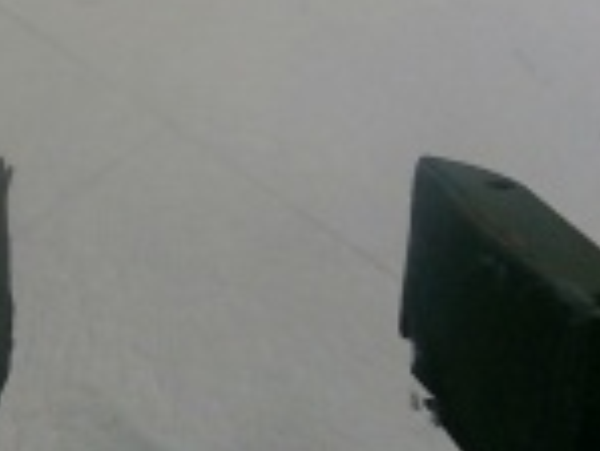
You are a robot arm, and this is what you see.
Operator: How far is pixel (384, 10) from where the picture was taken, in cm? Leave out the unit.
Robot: 24.0
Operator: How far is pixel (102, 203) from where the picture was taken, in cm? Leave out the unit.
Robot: 17.7
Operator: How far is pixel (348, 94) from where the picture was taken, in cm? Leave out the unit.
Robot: 21.4
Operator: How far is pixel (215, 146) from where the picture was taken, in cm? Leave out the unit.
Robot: 19.4
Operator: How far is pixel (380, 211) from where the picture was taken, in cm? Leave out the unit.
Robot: 19.1
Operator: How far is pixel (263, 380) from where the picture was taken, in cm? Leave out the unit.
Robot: 15.8
